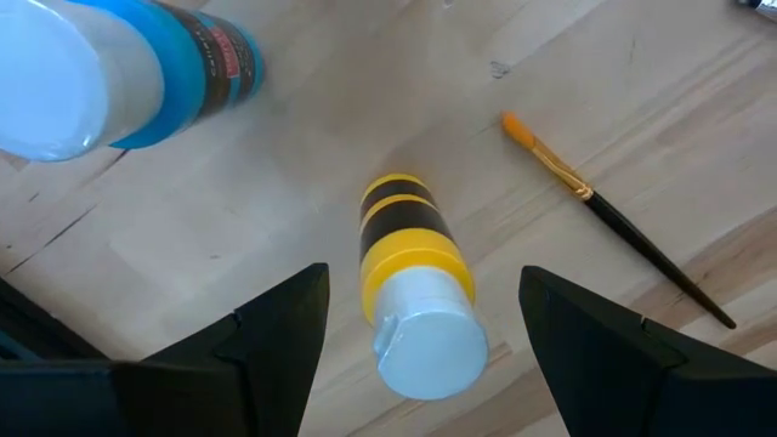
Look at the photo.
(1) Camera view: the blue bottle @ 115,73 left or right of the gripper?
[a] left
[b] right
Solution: a
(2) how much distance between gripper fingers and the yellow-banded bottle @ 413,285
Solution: 0.013 metres
